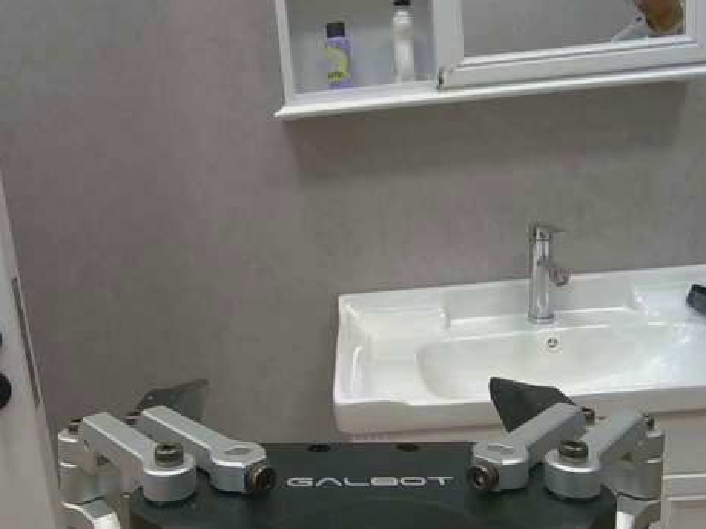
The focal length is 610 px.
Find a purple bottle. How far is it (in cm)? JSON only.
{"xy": [338, 45], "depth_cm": 14.1}
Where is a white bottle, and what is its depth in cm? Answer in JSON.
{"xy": [402, 25], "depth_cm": 14.0}
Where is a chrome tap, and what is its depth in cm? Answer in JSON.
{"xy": [547, 273], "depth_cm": 14.2}
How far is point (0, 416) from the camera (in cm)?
12.0
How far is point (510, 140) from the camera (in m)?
0.145
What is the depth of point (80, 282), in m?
0.150
